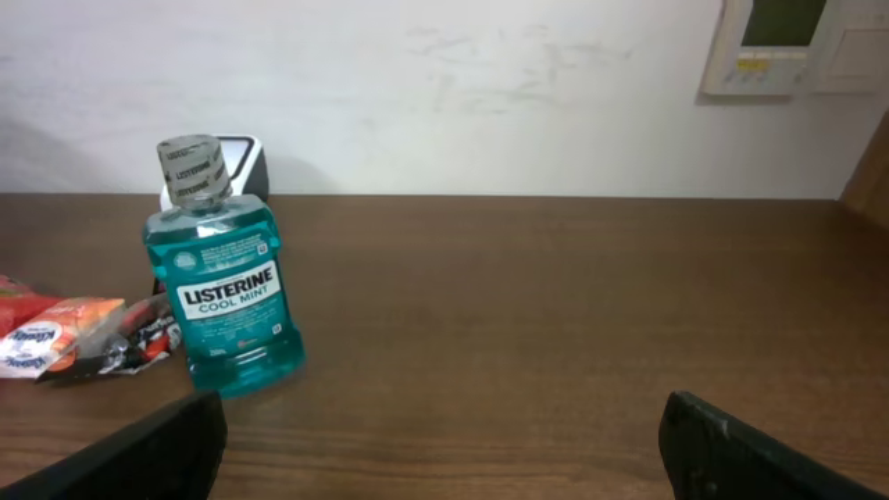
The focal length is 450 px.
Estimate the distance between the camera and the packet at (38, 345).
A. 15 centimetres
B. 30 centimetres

B

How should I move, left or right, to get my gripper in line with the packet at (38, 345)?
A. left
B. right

A

